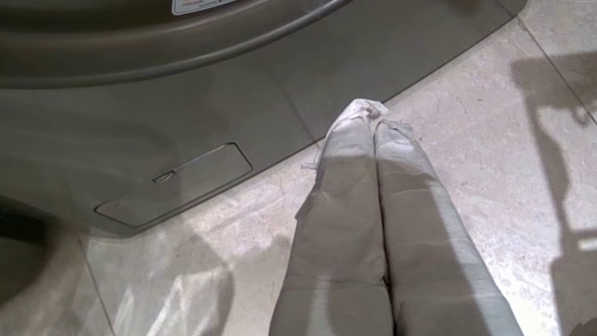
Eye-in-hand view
Query: What's the z-distance of pixel (78, 130) from the camera?
Options: 0.061 m | 0.116 m | 0.223 m | 0.426 m
Result: 0.426 m
Query: Could you tell me how far apart pixel (187, 161) and pixel (533, 306) really are?
Options: 0.455 m | 0.785 m | 2.337 m | 1.355 m
Result: 0.455 m
Query: Calculate the distance from pixel (187, 335) to pixel (188, 219).
Options: 0.032 m | 0.070 m | 0.153 m
Result: 0.153 m
Query: which one closer to camera, pixel (187, 161) or pixel (527, 82)?
Options: pixel (187, 161) | pixel (527, 82)
Result: pixel (187, 161)
Query: Given 1.4 m, is pixel (533, 306) nearer the camera than that?
Options: No | Yes
Result: Yes
Query: Where along the depth axis is pixel (245, 197), counting from the camera?
Options: 0.298 m | 0.467 m | 0.732 m | 1.147 m
Result: 0.732 m
Query: How far are pixel (245, 197) and pixel (78, 130) from each other?
Options: 0.716 m | 0.330 m
Result: 0.330 m
Query: Pixel (187, 335): less than 2 m from camera?
Options: No | Yes
Result: Yes
